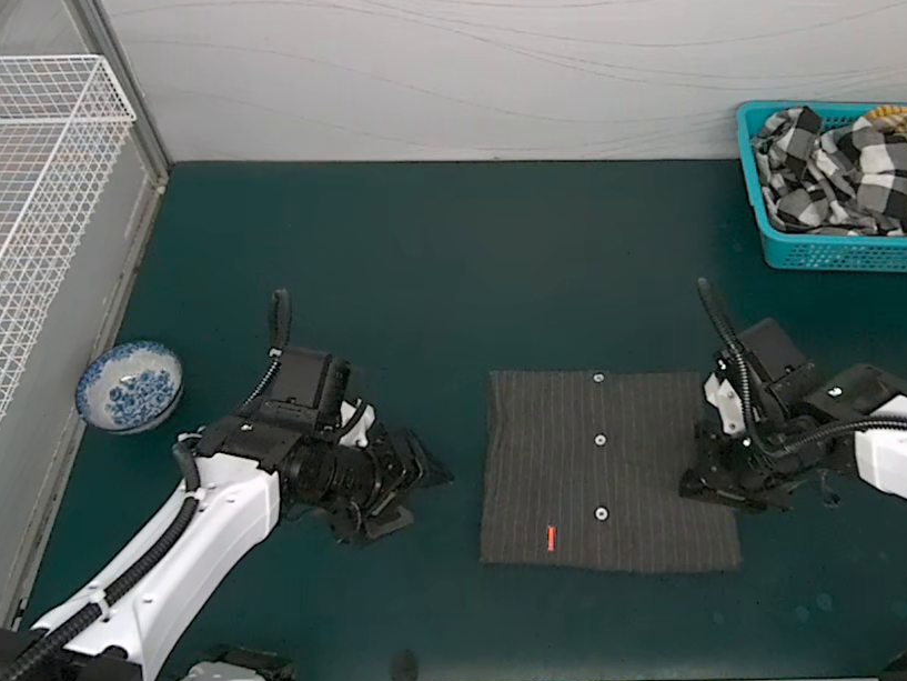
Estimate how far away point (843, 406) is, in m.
0.616
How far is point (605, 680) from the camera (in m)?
0.787
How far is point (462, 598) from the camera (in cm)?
82.2
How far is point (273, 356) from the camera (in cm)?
70.6
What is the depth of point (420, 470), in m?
0.749
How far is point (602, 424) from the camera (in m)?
0.910
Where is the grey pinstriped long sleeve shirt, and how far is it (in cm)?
(567, 487), 88.1 cm
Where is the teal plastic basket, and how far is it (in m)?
(784, 251), 1.072 m
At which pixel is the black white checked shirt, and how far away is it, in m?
(865, 176), 1.051 m
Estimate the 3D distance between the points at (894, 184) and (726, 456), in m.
0.483
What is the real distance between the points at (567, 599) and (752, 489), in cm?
23.6
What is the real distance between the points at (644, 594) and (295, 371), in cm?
43.4
